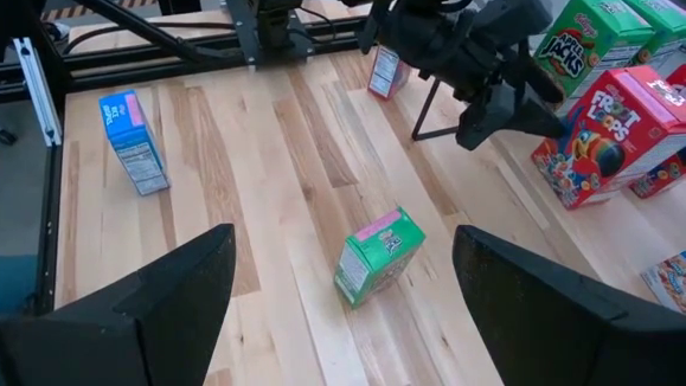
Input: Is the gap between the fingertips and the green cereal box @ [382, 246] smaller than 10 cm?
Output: Nope
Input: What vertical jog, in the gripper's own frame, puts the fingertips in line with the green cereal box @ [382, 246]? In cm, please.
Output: 14.0 down
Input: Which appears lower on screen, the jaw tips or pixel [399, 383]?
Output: Pixel [399, 383]
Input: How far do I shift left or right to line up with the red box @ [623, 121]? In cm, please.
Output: 24.4 to the right
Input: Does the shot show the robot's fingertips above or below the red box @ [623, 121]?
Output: Below
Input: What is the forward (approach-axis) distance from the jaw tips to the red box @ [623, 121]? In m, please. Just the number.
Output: 0.212
